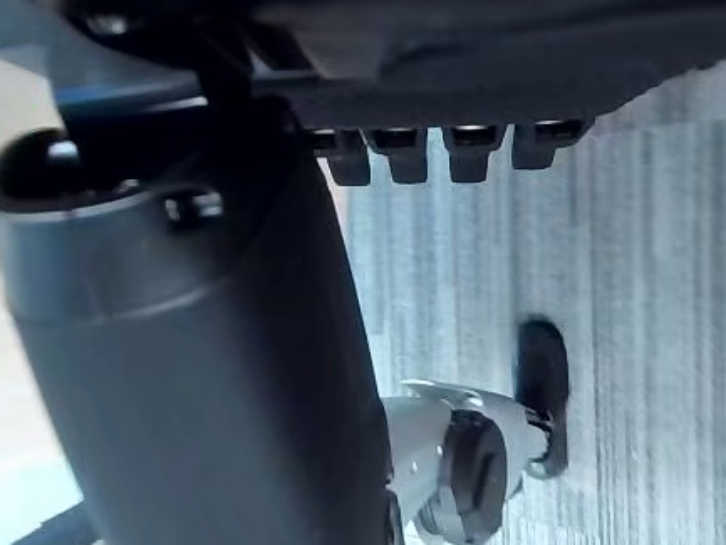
Between the spot at pixel 440,425 and the spot at pixel 264,399, which is further from where the shot was taken? spot at pixel 440,425
Between the spot at pixel 9,222 and the spot at pixel 575,438, which is further from where the shot was taken? spot at pixel 575,438
Between the spot at pixel 426,530 and the spot at pixel 477,282, which is further from where the shot was taken? spot at pixel 477,282
Camera-to-spot at pixel 337,84 range, in m? Just the number. 0.062
